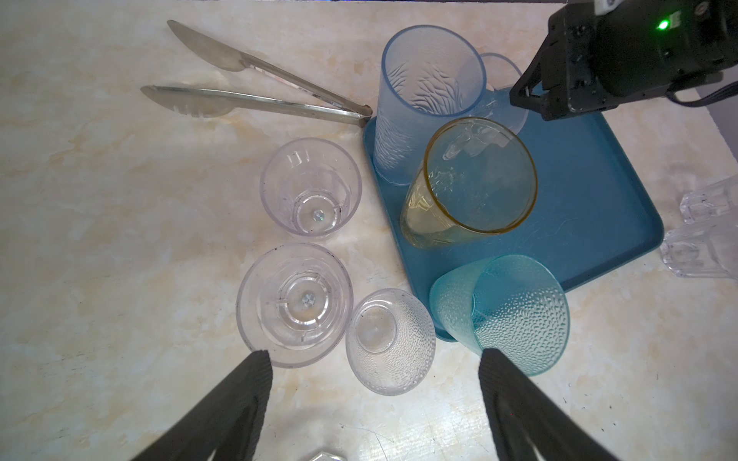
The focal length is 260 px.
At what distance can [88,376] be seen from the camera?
0.739 ft

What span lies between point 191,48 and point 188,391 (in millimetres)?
357

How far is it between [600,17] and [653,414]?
406 millimetres

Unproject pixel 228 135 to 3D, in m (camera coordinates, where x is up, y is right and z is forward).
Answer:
(0.094, -0.169, 0.304)

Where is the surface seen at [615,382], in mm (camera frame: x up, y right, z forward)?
(-180, 288, 305)

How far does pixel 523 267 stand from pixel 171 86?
415mm

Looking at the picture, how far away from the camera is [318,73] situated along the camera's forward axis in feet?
1.14

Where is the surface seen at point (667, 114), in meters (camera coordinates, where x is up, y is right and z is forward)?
(0.172, 0.512, 0.446)

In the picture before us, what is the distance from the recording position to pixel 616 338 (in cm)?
32.1

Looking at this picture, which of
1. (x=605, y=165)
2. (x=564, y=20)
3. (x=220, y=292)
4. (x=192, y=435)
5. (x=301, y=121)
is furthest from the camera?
(x=605, y=165)

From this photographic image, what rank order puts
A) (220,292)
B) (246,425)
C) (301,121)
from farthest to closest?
1. (301,121)
2. (220,292)
3. (246,425)

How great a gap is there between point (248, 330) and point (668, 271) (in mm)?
532

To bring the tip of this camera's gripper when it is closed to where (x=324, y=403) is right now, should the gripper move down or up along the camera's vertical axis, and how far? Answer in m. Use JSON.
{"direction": "down", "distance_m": 0.116}

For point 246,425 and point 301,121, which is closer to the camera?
point 246,425

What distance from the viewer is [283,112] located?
323 mm

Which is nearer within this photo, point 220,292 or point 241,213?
point 220,292

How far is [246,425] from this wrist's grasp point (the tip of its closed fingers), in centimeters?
4.4

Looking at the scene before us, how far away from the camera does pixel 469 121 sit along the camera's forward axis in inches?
7.31

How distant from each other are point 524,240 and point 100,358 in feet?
1.50

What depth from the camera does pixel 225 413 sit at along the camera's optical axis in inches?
2.82

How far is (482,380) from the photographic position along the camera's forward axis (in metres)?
0.09

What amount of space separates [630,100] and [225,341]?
0.38 meters

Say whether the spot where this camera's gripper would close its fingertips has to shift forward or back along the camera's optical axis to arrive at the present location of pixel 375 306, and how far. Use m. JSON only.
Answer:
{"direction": "forward", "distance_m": 0.113}

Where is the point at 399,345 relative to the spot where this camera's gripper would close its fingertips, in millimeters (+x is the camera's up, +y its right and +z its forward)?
(-41, 21, 108)

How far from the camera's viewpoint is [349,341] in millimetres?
197

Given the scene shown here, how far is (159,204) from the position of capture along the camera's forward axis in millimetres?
271
